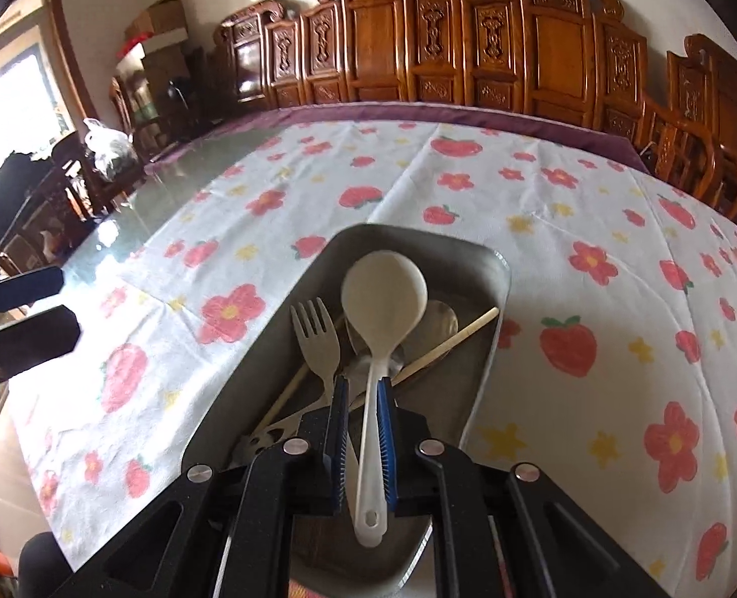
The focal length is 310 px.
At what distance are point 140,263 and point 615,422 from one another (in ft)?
1.795

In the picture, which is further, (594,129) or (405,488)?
(594,129)

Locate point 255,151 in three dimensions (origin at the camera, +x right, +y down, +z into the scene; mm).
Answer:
(-225, -301, 544)

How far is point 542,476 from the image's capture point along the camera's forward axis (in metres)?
0.062

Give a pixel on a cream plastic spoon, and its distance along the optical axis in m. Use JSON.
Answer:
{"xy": [382, 294], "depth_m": 0.194}

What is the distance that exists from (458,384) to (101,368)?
350mm

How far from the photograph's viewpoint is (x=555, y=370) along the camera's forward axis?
181mm

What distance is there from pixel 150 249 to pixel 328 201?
27.5 cm

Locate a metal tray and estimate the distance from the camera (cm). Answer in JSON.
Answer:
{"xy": [483, 273], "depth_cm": 19.6}

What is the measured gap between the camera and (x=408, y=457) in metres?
0.078

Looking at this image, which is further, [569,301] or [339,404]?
[569,301]

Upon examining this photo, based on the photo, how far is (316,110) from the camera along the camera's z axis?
1087mm

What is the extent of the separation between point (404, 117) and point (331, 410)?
988 mm

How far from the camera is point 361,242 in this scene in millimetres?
222

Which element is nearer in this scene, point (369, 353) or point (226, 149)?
point (369, 353)

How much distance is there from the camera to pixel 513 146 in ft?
1.346

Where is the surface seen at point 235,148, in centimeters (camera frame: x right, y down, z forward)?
(-29.4, -34.0, 58.8)

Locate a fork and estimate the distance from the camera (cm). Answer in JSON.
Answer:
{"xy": [320, 344], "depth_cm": 19.2}

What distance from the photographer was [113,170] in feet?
3.679

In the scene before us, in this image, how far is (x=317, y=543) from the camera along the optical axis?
0.132 meters
